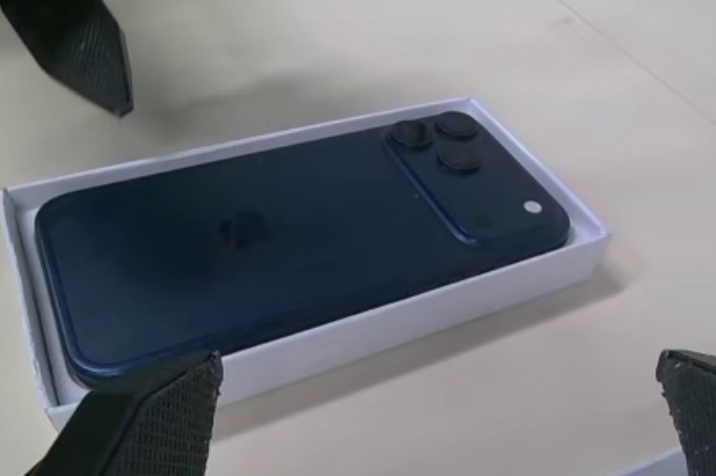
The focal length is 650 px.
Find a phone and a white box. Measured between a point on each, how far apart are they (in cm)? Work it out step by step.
Phone: pixel (242, 251), depth ~ 19.1 cm
White box: pixel (260, 369), depth ~ 17.4 cm
Offset across the image ~ 3.5 cm
Depth offset = 19.1 - 17.4 = 1.7 cm
Total distance = sqrt(offset across the image**2 + depth offset**2) = sqrt(3.5**2 + 1.7**2) = 3.9 cm
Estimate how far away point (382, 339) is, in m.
0.189
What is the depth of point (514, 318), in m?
0.203
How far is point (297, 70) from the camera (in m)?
0.294
